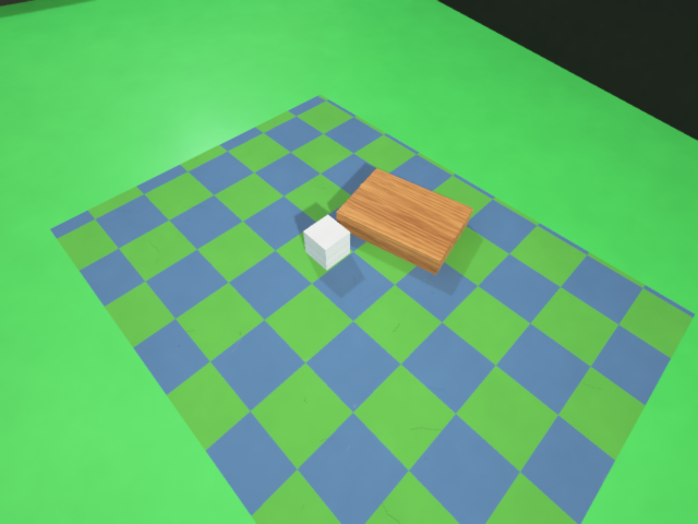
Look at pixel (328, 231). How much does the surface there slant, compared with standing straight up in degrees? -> about 90 deg
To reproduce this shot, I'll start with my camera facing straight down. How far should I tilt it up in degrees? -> about 37 deg
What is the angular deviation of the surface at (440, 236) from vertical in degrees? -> about 90 deg
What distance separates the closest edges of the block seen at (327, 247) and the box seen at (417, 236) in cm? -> about 1.4 centimetres
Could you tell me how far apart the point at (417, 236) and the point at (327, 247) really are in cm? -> about 8.8 centimetres
